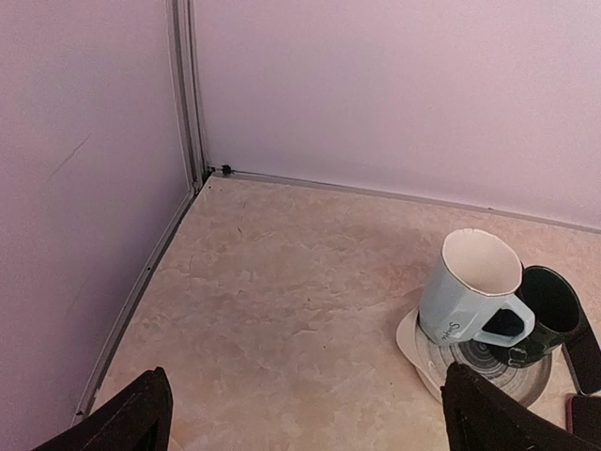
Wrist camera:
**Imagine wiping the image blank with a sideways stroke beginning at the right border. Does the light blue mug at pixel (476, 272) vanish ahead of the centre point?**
yes

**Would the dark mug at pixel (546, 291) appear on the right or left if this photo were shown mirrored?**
left

